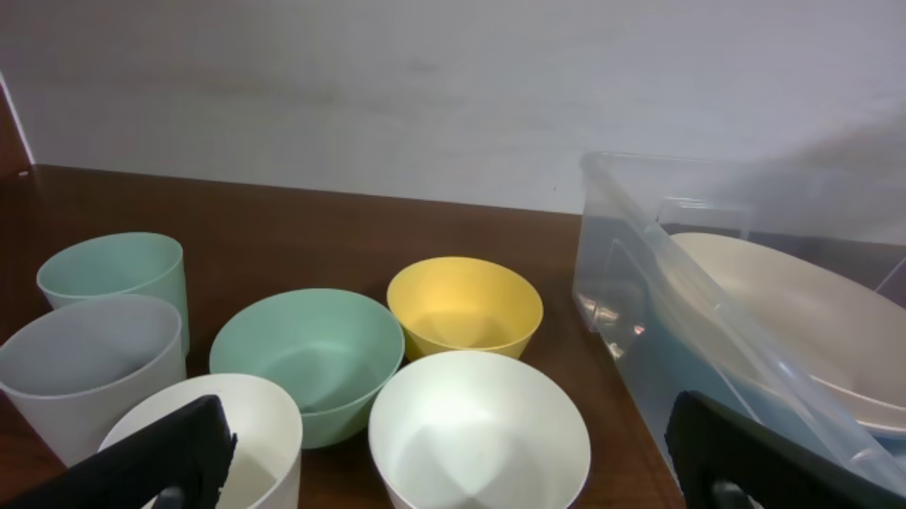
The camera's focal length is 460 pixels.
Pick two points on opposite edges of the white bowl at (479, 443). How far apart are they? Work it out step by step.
True size ≈ 11.6 cm
Edge pixels: (370, 429), (586, 429)
Size in pixels = 586 - 370 = 216 px
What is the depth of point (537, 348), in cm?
38.4
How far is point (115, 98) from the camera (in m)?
0.565
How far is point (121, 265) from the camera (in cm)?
31.0
